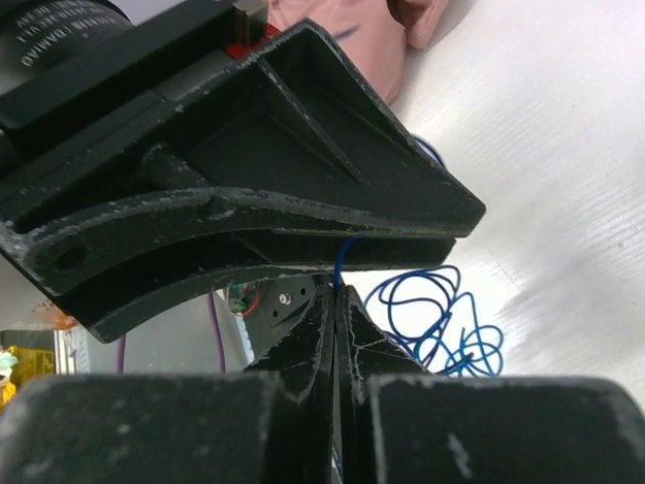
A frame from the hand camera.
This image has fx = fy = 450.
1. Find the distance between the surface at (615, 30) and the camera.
Approximately 10.5 inches
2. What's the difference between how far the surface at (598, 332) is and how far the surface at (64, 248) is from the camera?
Approximately 6.0 inches
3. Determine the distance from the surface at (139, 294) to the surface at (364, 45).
Approximately 10.9 inches
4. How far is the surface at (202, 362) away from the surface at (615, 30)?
Approximately 18.4 inches
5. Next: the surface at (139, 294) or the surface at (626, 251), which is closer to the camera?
The surface at (139, 294)
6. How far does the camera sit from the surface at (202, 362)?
Approximately 19.4 inches
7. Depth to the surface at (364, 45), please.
Approximately 13.4 inches
